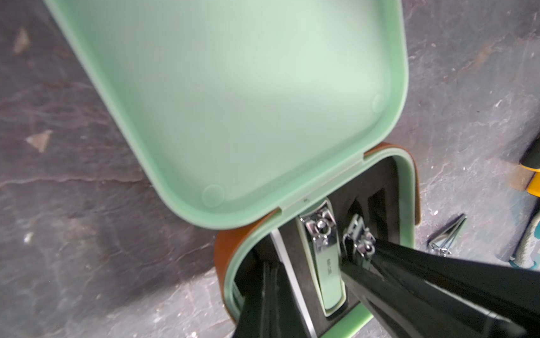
How far does the camera sit from the point at (284, 87)?
8.1 centimeters
Please estimate how far the point at (120, 197) lies from the point at (228, 321).
8.3 centimeters
Find the distance between the point at (120, 197) and the camera.
7.4 centimeters
